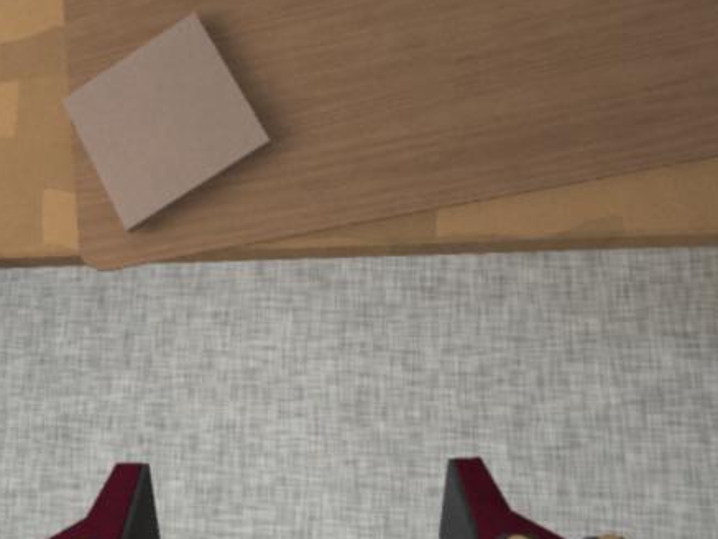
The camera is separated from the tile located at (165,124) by 25.6 centimeters.
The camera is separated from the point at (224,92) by 25.5 centimeters.
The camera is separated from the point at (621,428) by 102.2 centimeters.
